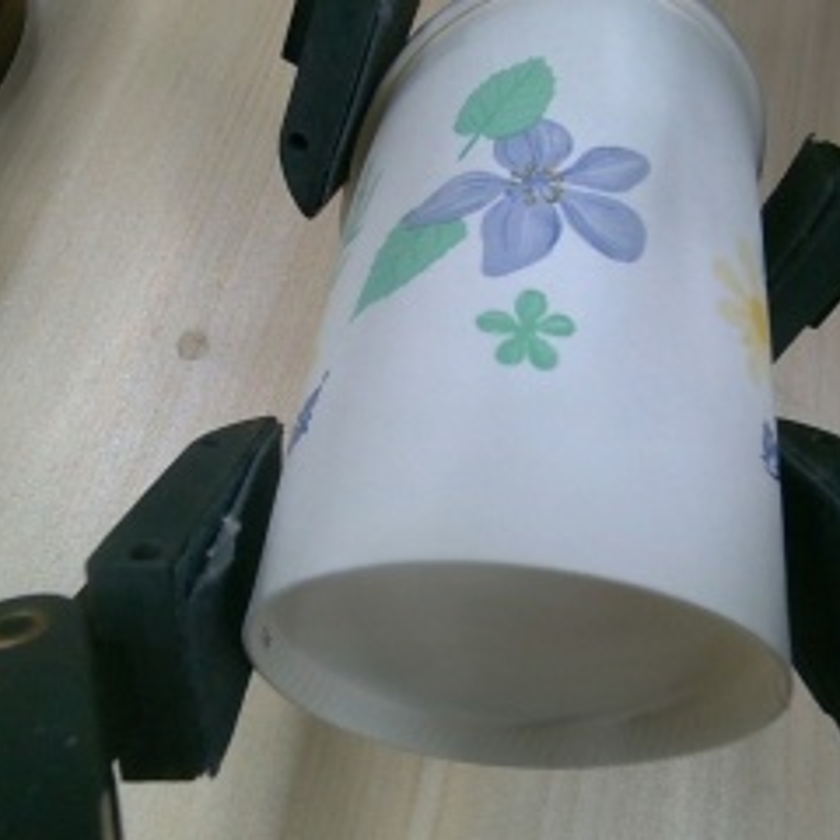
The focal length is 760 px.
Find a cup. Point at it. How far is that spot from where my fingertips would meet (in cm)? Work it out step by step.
Where the fingertips would meet: pixel (503, 470), depth ≈ 11.4 cm
Cup: pixel (439, 631), depth ≈ 6.6 cm
Ahead = object depth − fingertip depth = 6.6 − 11.4 = -4.8 cm
Right of the fingertips ≈ -0.9 cm
Down from the fingertips ≈ 1.1 cm
Distance = √(ahead² + right² + down²) = √((-4.8)² + (-0.9)² + 1.1²) = 5.0 cm
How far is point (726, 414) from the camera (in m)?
0.063
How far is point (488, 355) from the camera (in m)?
0.060
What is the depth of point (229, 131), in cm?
17.1
